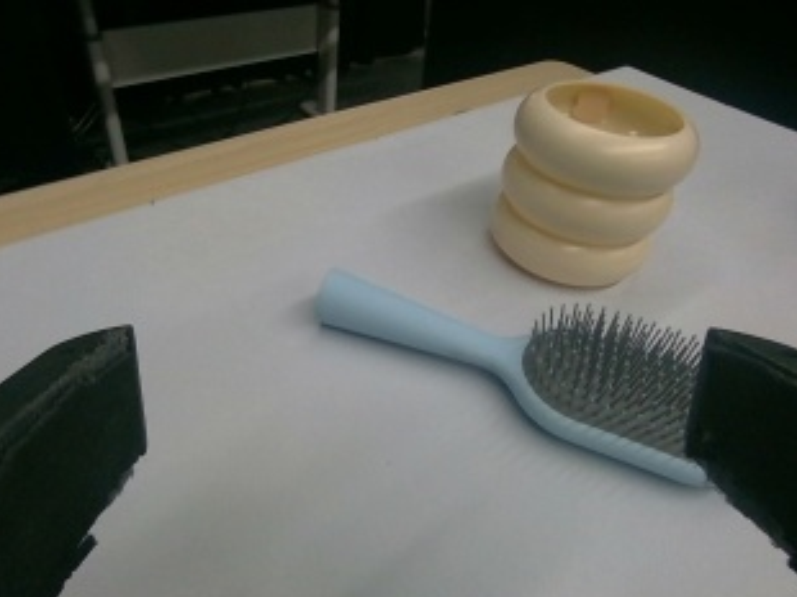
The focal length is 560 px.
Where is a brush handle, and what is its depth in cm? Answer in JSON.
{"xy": [358, 307], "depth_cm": 29.5}
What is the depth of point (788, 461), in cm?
7.3
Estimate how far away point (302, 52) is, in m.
1.888
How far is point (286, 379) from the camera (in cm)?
28.4
